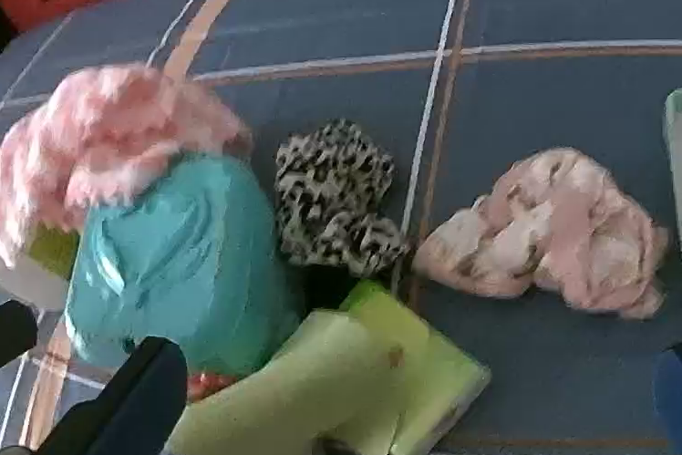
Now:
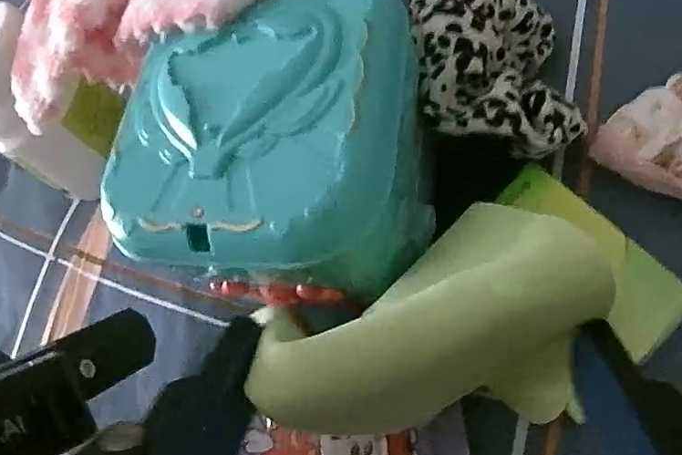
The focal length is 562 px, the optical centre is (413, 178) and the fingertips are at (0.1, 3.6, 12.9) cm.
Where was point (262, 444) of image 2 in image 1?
out of view
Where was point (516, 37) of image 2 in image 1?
[361, 176]
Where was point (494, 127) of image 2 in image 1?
[325, 259]
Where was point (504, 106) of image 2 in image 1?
[331, 243]
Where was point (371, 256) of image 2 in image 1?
[238, 354]
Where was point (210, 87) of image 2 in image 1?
[130, 245]
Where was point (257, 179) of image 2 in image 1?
[162, 309]
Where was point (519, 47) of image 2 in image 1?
[364, 184]
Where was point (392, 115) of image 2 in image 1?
[245, 262]
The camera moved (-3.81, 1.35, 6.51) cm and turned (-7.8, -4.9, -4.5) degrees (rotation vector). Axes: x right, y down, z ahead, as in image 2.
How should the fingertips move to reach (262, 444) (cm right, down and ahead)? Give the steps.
In image 1: out of view, so can't triangulate
Depth by eye ≈ 14.7 cm
Right of the camera ≈ -4.4 cm
Down from the camera ≈ 7.8 cm
From the fingertips = (right, down, depth) - fingertips = (-4.4, 7.8, 14.7) - (0.1, 3.6, 12.9) = (-4.5, 4.2, 1.8) cm
Would closing now pinch that exact spot? no
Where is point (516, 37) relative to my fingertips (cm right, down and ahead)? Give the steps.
In image 1: (361, 176)
Lens distortion: small
With the camera's turn undone = (361, 176) rotated by (7.8, 4.9, 4.5) degrees = (412, 97)
Disparity in x = 412 - 516 = -104 px
Pixels from centre = 412 - 413 = -1 px
Depth = (focal length · move right - pixels from centre · move ahead) / disparity = (562 · (-3.81) - (-1) · 6.51) / (-104) = (-2141.22 - (-6.51)) / (-104) = -2134.71 / (-104) = 20.5 cm
Right of the camera ≈ 3.9 cm
Down from the camera ≈ -5.3 cm
From the fingertips = (right, down, depth) - fingertips = (3.9, -5.3, 20.5) - (0.1, 3.6, 12.9) = (3.8, -8.9, 7.6) cm
Would closing now pinch that exact spot? no
